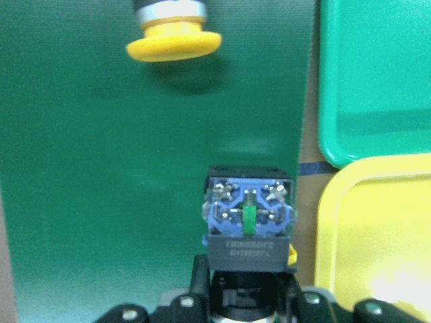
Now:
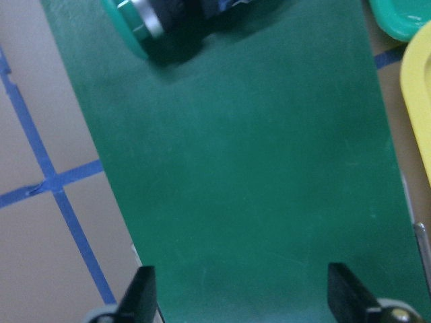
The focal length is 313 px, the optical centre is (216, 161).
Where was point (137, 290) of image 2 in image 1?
on the gripper
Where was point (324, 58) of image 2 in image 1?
hidden
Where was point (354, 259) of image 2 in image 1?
out of view
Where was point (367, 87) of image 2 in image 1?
hidden
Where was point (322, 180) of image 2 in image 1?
hidden
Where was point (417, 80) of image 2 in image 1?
[335, 207]
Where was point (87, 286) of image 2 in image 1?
out of view
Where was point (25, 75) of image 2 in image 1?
out of view
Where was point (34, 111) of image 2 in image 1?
out of view
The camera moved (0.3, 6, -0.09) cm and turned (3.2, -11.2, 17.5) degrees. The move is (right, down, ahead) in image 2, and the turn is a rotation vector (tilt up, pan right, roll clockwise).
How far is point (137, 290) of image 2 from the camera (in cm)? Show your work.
In image 1: it moves with the camera, so can't triangulate
Estimated depth ≈ 12.5 cm
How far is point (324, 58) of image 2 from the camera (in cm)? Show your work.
In image 1: hidden, so can't triangulate
Estimated depth ≈ 15.4 cm
